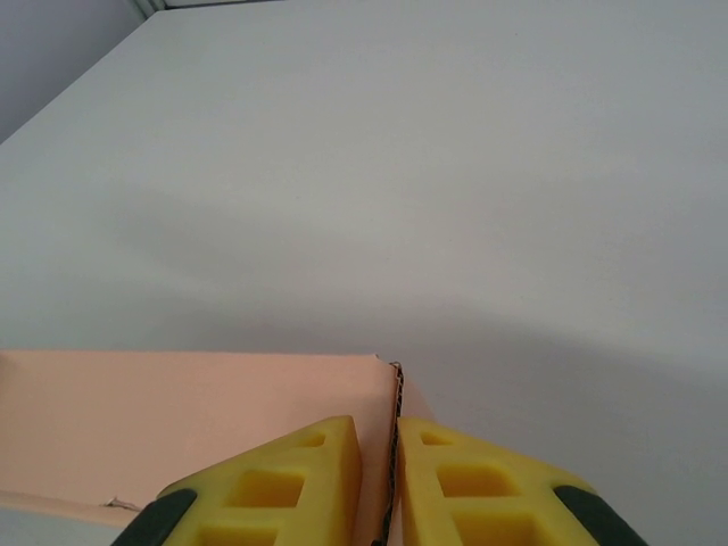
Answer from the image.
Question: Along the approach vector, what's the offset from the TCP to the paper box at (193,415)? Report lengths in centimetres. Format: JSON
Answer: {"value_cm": 1.7}

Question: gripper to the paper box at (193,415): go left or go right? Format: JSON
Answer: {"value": "left"}

